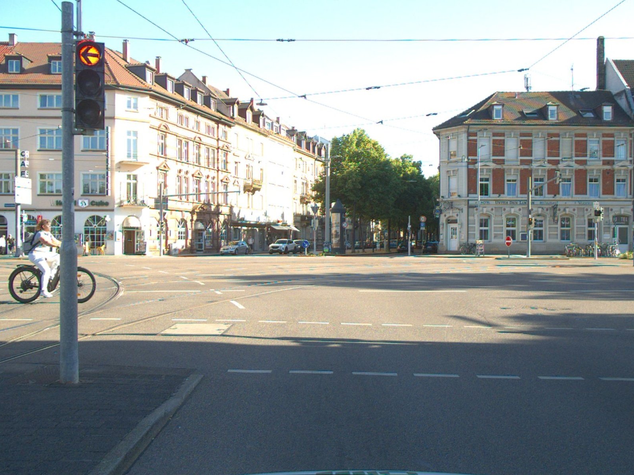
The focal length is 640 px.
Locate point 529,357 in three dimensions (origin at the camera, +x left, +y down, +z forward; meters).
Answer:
(-2.70, 1.46, 8.07)

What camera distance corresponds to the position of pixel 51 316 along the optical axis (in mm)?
11178

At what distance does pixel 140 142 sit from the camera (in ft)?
193

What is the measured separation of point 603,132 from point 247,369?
5801 cm

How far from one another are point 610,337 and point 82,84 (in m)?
8.22

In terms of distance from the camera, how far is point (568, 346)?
8.94 meters

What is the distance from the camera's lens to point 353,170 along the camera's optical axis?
219ft

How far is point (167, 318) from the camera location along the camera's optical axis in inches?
432

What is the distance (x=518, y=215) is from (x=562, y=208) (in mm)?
3974

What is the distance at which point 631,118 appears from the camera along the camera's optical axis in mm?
57635

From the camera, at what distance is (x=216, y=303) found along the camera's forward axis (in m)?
13.4

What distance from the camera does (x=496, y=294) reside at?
15.9m

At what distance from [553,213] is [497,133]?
8.53 metres

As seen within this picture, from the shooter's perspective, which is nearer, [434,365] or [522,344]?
[434,365]

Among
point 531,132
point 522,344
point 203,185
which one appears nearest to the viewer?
point 522,344

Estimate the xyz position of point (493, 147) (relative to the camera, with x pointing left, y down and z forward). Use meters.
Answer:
(-15.99, -7.80, 57.55)

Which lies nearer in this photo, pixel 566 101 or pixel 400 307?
pixel 400 307

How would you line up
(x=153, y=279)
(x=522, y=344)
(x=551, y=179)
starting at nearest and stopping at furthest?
(x=522, y=344) → (x=153, y=279) → (x=551, y=179)

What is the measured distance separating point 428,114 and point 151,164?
42.3m

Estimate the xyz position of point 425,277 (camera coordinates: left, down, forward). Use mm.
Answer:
(-3694, 1299, 21617)

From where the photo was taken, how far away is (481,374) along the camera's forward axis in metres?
7.00

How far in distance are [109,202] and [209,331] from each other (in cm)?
5108
